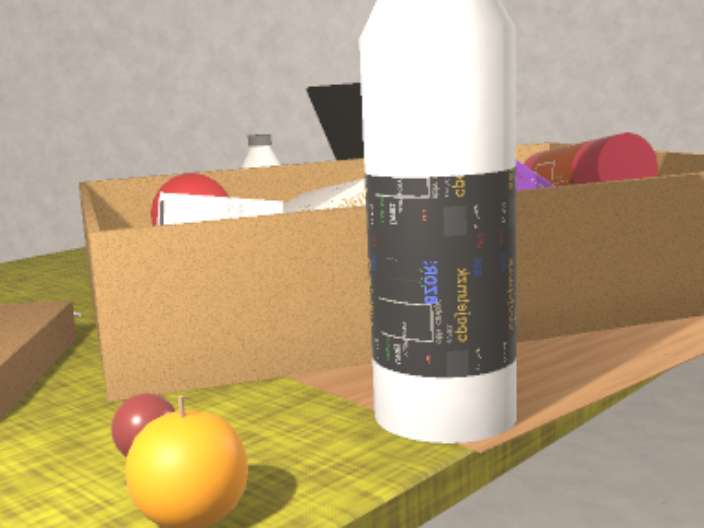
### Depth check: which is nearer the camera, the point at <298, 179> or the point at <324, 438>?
The point at <324, 438>.

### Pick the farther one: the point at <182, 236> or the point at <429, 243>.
The point at <182, 236>.

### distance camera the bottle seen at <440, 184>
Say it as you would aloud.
Forty-six centimetres.

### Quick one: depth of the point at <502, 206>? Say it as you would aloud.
Forty-eight centimetres.

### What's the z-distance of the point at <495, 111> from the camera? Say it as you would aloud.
Forty-six centimetres.

